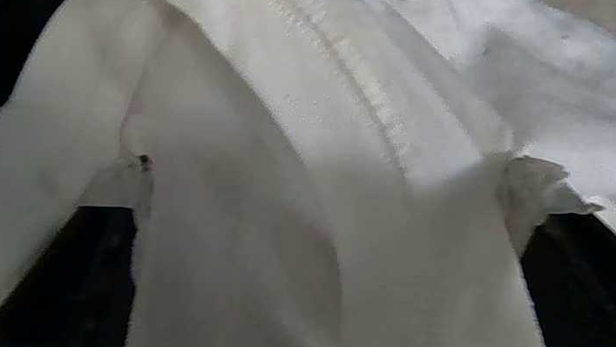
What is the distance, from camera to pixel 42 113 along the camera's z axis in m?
0.127

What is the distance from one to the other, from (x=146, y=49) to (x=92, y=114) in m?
0.020

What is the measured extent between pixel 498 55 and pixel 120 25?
96 millimetres

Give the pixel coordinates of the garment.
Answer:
(334, 95)

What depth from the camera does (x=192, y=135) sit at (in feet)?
0.429

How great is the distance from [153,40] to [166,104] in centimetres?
1.6

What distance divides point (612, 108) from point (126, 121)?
0.124 meters

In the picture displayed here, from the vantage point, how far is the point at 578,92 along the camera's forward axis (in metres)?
0.149

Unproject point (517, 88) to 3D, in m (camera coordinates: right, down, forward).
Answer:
(0.052, -0.021, 0.143)

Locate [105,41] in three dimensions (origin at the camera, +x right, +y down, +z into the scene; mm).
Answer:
(-49, -32, 134)

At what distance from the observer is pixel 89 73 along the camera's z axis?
0.135m

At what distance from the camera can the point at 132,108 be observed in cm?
13.8

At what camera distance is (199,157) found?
0.129 metres

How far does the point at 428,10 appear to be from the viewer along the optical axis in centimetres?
14.7

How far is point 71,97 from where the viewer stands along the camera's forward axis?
0.436ft
